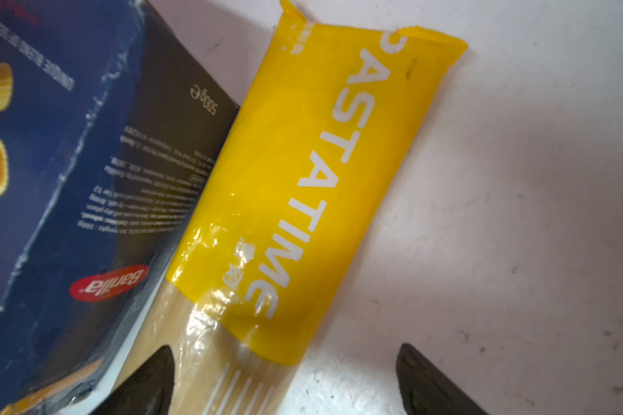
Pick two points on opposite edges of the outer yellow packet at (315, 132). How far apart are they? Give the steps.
Real size ≈ 13.7 cm
Endpoints: (217, 319), (370, 30)
Apparent size = √((370 − 217)² + (319 − 30)²) = 327 px
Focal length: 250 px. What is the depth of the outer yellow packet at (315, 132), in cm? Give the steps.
Depth = focal length × real size ÷ apparent size = 250 × 13.7 ÷ 327 = 10.5 cm
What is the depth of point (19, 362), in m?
0.095
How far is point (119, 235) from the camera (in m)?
0.102
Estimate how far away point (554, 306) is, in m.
0.104
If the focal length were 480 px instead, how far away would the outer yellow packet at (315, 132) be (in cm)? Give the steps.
Depth = focal length × real size ÷ apparent size = 480 × 13.7 ÷ 327 = 20.1 cm
